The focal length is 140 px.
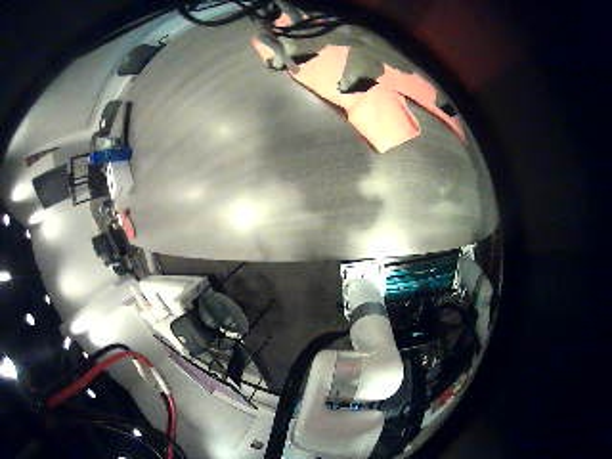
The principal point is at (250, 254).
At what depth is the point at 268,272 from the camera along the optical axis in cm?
139.6

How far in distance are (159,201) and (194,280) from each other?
121.4cm

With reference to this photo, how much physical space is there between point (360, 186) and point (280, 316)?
1.603 m

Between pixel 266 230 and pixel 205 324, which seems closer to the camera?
pixel 266 230

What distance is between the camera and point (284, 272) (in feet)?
4.312

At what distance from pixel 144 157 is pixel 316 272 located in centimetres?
139.5

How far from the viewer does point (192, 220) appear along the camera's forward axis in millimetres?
464

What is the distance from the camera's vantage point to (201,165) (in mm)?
360

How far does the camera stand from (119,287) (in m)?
3.172

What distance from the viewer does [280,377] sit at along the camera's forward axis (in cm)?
221.8

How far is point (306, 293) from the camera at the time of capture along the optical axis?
4.217ft

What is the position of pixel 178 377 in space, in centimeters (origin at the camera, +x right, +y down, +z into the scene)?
(-216.5, 379.3, 320.4)

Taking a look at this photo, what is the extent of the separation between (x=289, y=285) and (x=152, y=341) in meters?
4.627

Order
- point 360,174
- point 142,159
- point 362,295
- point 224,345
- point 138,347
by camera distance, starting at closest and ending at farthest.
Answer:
1. point 360,174
2. point 362,295
3. point 142,159
4. point 224,345
5. point 138,347

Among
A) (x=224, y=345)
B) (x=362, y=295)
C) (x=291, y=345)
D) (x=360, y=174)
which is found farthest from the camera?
(x=291, y=345)

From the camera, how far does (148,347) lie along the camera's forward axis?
3259 millimetres

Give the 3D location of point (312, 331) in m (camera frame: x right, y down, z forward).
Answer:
(0.721, 0.884, 1.426)

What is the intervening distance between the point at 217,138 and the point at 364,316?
1.790ft

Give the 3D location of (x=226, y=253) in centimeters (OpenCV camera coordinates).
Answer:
(-7.2, -0.4, 44.6)

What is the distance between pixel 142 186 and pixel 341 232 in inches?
32.17

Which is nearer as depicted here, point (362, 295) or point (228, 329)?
point (362, 295)

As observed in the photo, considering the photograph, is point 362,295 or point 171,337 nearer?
point 362,295

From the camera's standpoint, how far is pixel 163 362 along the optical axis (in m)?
3.298
